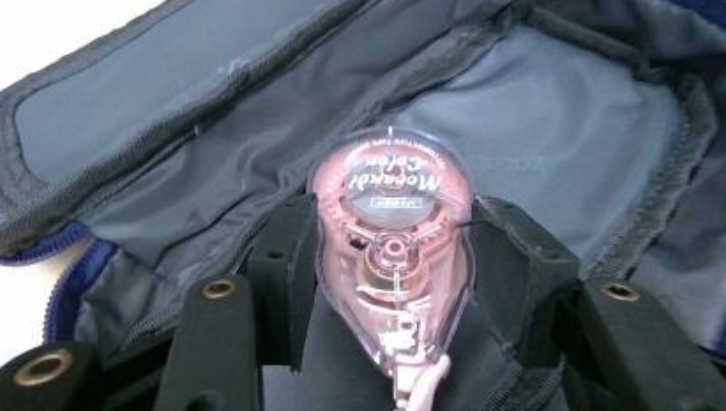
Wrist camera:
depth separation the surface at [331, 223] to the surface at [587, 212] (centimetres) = 3
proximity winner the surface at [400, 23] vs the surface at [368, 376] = surface at [368, 376]
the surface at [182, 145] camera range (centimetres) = 12
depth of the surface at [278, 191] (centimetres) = 14
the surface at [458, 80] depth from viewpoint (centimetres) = 16
